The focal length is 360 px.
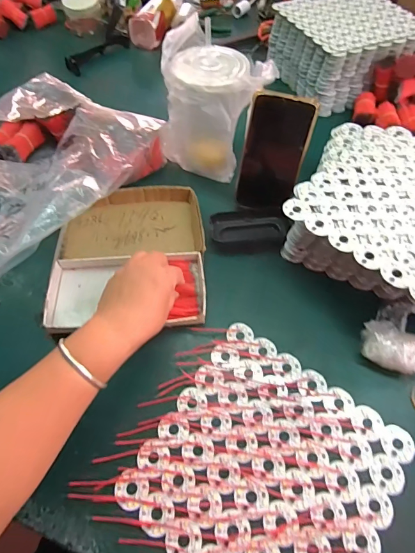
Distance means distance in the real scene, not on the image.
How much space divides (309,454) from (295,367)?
8.2 centimetres

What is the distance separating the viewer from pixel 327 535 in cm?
33.9

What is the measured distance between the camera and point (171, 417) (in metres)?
0.384

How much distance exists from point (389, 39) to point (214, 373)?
62.9 centimetres

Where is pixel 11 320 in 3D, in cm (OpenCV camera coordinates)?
(-24.9, 5.3, 45.5)

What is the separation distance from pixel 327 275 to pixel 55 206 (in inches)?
14.16

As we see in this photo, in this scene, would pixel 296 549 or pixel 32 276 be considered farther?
pixel 32 276

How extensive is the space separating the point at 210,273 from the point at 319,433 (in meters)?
0.214

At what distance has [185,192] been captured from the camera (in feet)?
1.710

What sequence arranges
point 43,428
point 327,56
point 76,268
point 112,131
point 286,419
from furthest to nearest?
point 327,56 > point 112,131 > point 76,268 > point 286,419 > point 43,428

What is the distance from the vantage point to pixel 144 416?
1.257ft

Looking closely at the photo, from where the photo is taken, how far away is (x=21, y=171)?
0.520m

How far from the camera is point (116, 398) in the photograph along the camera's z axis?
388mm

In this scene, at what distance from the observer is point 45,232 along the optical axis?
42.6 centimetres

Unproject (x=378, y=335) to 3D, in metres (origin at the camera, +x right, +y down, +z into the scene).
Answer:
(0.185, 0.061, 0.402)

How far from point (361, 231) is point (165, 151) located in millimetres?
333

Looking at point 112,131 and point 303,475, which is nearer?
point 303,475

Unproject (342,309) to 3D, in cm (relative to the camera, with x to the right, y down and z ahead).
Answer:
(16.4, 3.7, 44.8)

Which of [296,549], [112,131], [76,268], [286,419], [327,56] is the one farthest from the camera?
[327,56]

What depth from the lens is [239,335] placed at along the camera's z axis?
16.98 inches

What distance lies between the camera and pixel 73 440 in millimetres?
375

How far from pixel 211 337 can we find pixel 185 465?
130 millimetres

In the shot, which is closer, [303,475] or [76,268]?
[303,475]
